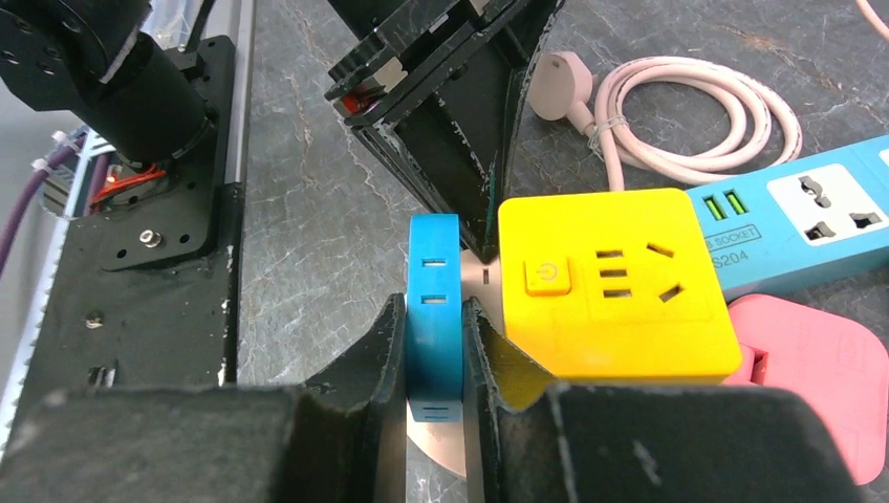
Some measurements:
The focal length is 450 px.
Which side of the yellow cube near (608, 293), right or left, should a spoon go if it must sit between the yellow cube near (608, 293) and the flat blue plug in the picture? left
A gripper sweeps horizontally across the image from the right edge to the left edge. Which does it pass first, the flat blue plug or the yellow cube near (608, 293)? the yellow cube
